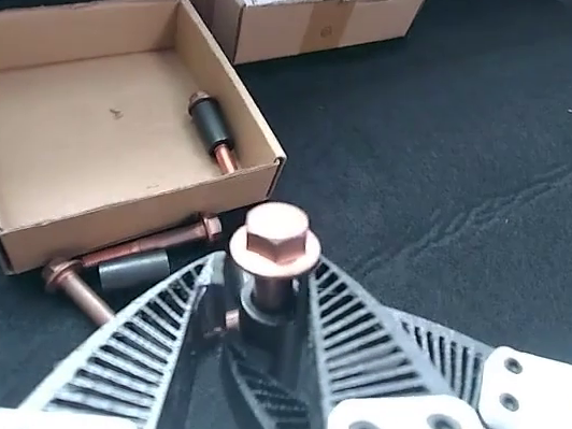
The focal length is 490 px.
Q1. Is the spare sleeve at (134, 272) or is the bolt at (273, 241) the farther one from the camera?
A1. The spare sleeve sits farther back.

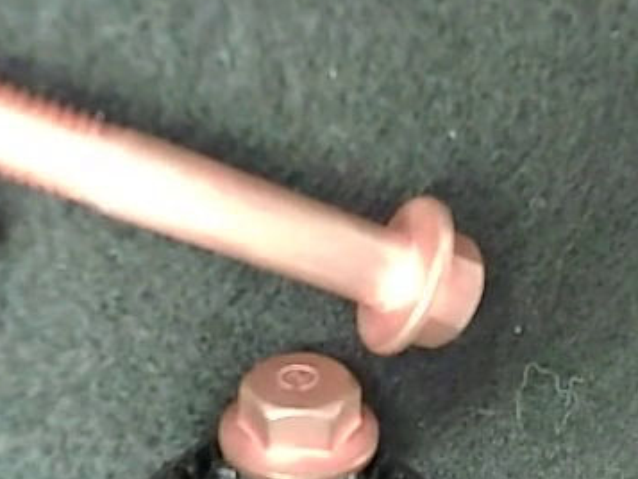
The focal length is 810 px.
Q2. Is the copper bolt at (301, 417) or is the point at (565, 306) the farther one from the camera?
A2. The point at (565, 306) sits farther back.

